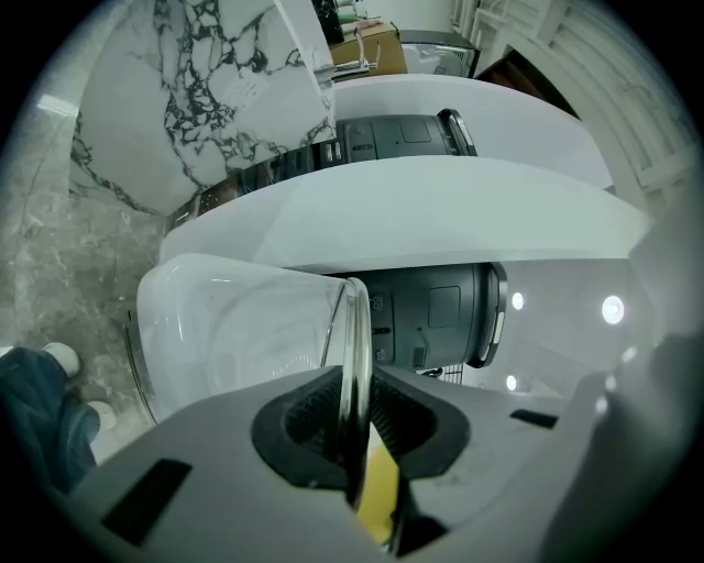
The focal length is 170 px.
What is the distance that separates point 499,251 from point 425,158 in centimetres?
24.5

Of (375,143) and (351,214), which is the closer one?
(351,214)

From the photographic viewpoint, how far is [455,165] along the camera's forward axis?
0.271m

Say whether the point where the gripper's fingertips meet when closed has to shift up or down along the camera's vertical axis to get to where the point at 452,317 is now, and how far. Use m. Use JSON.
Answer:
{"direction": "down", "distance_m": 0.081}

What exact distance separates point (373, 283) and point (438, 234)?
33.8cm

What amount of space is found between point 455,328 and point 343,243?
0.549 m

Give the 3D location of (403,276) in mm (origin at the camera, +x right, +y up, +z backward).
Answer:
(174, 18, -575)

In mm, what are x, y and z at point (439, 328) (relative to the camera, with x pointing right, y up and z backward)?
(324, -178, -578)

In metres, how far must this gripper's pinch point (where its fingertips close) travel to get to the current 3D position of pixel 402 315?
0.511

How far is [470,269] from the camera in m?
0.537

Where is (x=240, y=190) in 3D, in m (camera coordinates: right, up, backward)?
(-0.488, 0.391, -0.579)

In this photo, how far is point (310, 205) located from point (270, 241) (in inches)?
4.73

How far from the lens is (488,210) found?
25.9 cm

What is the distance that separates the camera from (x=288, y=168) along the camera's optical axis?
0.641 metres

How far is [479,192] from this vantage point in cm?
26.3

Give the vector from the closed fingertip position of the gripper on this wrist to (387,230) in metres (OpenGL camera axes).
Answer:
(0.054, 0.148, -0.185)

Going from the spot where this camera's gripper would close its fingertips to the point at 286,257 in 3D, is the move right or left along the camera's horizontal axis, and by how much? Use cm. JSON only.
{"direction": "left", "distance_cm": 14.9}

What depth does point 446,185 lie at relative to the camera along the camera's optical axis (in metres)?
0.275

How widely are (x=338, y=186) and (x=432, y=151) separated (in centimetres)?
55.9

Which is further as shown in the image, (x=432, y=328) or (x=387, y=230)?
(x=432, y=328)

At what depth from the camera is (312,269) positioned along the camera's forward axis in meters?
0.362

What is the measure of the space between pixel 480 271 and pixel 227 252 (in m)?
0.816

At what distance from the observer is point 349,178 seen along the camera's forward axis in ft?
1.018

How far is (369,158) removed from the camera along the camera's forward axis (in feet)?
1.966

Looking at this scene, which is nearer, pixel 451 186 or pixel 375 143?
pixel 451 186
